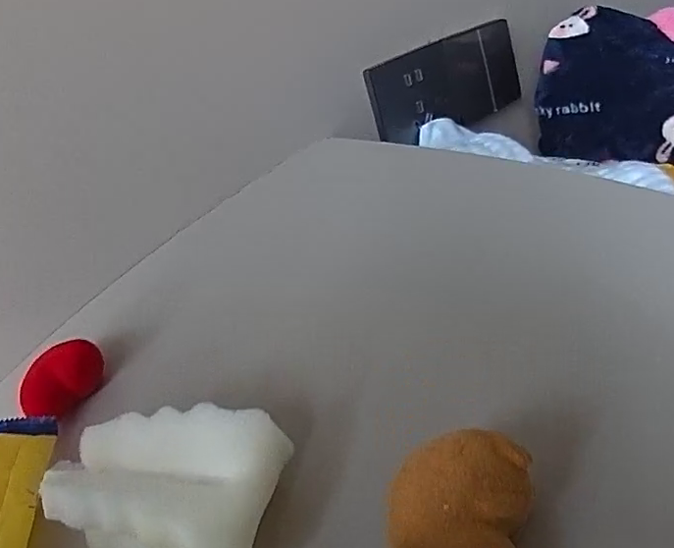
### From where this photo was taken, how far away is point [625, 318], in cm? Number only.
20

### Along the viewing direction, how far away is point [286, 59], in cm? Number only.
42

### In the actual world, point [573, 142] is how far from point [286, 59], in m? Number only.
0.25

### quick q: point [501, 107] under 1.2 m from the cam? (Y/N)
Y.

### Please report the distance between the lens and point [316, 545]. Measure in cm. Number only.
16

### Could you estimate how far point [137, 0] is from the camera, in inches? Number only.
13

